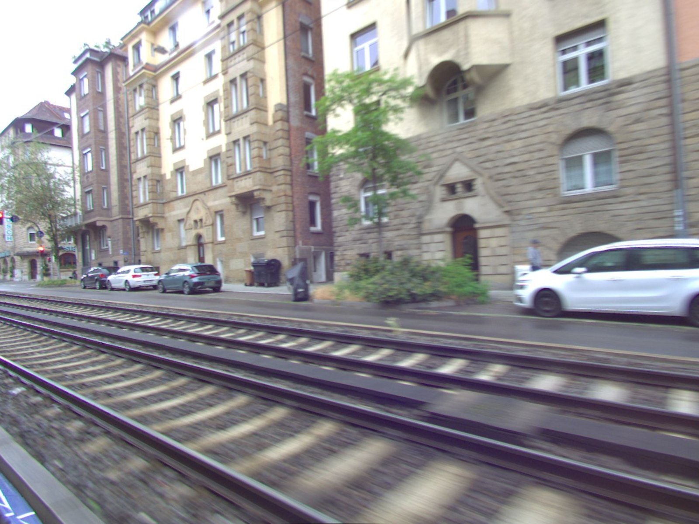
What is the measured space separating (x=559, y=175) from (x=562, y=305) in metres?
6.12

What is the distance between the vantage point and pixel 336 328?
8998mm

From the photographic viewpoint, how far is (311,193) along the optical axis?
80.2 feet

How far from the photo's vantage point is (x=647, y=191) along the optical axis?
1288 centimetres

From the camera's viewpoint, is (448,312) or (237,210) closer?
(448,312)

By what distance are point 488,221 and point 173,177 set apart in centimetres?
2253

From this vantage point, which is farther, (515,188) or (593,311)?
(515,188)

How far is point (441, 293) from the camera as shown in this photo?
12.8m

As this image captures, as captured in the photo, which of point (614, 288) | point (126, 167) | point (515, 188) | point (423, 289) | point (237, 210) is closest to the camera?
point (614, 288)

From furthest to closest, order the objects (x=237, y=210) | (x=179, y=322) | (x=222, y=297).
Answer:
(x=237, y=210)
(x=222, y=297)
(x=179, y=322)

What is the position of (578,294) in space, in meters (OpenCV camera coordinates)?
(5.02, 0.69, 9.74)

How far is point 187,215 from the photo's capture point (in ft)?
93.6

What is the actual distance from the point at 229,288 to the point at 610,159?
1801 centimetres

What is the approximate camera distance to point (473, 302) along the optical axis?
12.7m

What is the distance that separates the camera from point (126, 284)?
24154 mm

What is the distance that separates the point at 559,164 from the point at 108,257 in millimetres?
35773

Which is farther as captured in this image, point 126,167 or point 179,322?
point 126,167

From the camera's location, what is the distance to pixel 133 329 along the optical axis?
1017 centimetres

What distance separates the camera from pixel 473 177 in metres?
15.9

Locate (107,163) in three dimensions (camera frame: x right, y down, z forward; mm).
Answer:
(-20704, -8141, 36613)

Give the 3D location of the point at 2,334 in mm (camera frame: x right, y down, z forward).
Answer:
(-8424, 1717, 10337)

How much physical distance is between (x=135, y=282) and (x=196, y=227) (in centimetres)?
589

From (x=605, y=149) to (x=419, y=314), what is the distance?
804cm
